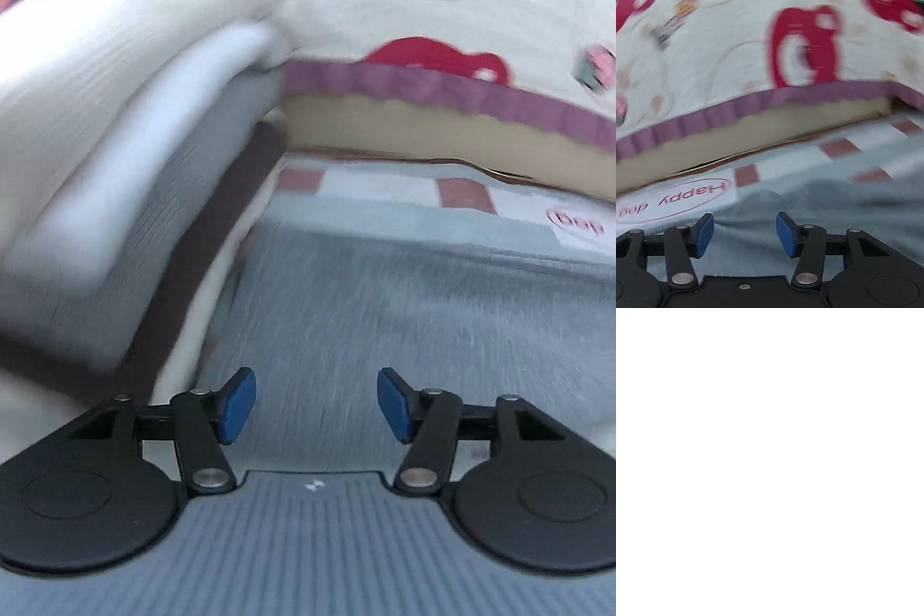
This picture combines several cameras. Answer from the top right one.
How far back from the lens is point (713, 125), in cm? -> around 42.5 centimetres
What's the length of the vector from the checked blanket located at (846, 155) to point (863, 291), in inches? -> around 14.2 inches
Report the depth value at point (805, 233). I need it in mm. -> around 96 millimetres
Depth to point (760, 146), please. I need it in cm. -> around 47.5 centimetres
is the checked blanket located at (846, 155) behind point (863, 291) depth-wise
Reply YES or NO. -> YES
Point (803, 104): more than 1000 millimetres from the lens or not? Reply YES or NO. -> NO
